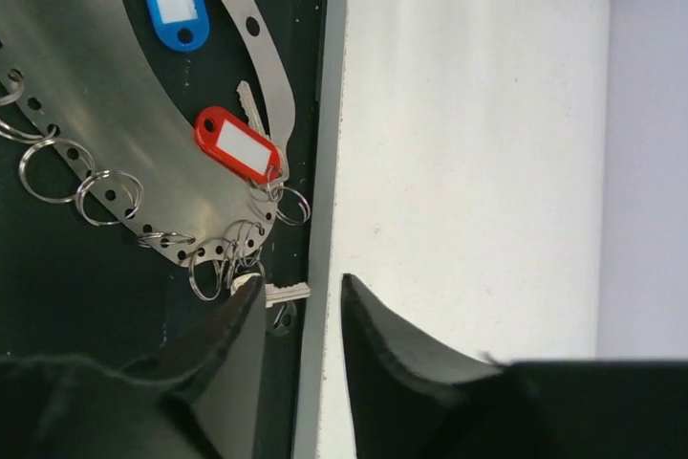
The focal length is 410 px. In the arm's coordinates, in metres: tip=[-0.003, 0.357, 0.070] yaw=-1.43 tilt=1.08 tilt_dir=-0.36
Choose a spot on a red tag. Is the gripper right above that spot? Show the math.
Red tag: at (234, 145)
Where the gripper would land: (219, 271)
Gap right in the image ≈ 0.005 m
Gap up in the image ≈ 0.059 m
Image right, in the arm's axes = (cos(yaw), sin(yaw)) = (cos(-1.43), sin(-1.43)) = (0.140, -0.990)
Image up, in the arm's axes = (-sin(yaw), cos(yaw)) = (0.990, 0.140)
Move = gap right * image right + gap up * image up = 0.005 * (0.140, -0.990) + 0.059 * (0.990, 0.140) = (0.059, 0.003) m
Goal = tip + move = (-0.003, 0.357) + (0.059, 0.003) = (0.056, 0.360) m
Length of the move = sqrt(0.059^2 + 0.003^2) = 0.059 m
Lined up (within 0.02 m)? 0.059 >= 0.02, so no
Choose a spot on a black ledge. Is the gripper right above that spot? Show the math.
Black ledge: at (43, 287)
Where the gripper would land: (219, 271)
Gap right in the image ≈ -0.072 m
Gap up in the image ≈ -0.001 m
Image right, in the arm's axes = (cos(yaw), sin(yaw)) = (cos(-1.43), sin(-1.43)) = (0.140, -0.990)
Image up, in the arm's axes = (-sin(yaw), cos(yaw)) = (0.990, 0.140)
Move = gap right * image right + gap up * image up = -0.072 * (0.140, -0.990) + (-0.001) * (0.990, 0.140) = (-0.011, 0.071) m
Goal = tip + move = (-0.003, 0.357) + (-0.011, 0.071) = (-0.014, 0.428) m
Length of the move = sqrt((-0.011)^2 + 0.071^2) = 0.072 m
Lined up (within 0.02 m)? 0.072 >= 0.02, so no
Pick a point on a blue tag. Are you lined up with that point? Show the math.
Blue tag: at (177, 19)
Where the gripper would land: (219, 271)
Gap right in the image ≈ -0.026 m
Gap up in the image ≈ 0.106 m
Image right, in the arm's axes = (cos(yaw), sin(yaw)) = (cos(-1.43), sin(-1.43)) = (0.140, -0.990)
Image up, in the arm's axes = (-sin(yaw), cos(yaw)) = (0.990, 0.140)
Move = gap right * image right + gap up * image up = -0.026 * (0.140, -0.990) + 0.106 * (0.990, 0.140) = (0.101, 0.041) m
Goal = tip + move = (-0.003, 0.357) + (0.101, 0.041) = (0.098, 0.398) m
Length of the move = sqrt(0.101^2 + 0.041^2) = 0.109 m
Lined up (within 0.02 m)? 0.109 >= 0.02, so no
